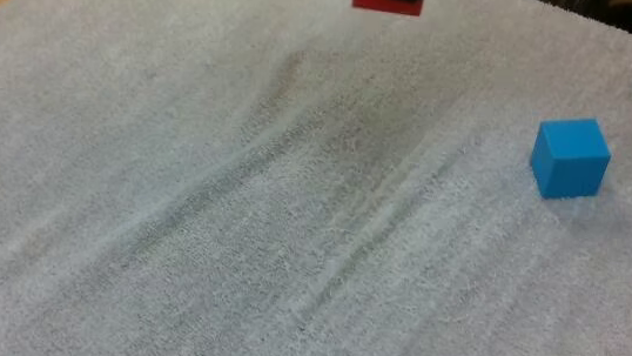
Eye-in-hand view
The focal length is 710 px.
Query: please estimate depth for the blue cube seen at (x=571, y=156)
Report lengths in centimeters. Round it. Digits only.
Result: 47
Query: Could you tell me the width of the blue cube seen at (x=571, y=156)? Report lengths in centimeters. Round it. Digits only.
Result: 5
